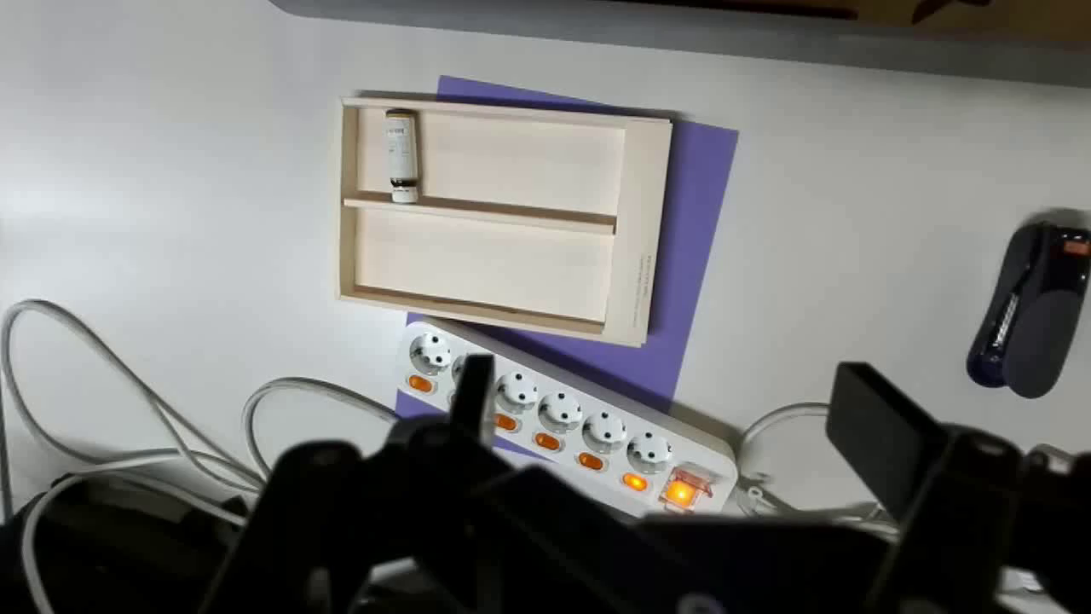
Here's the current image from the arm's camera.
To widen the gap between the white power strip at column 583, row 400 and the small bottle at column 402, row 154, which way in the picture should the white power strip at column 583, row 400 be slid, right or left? right
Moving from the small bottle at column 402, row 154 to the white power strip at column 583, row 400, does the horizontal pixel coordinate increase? yes
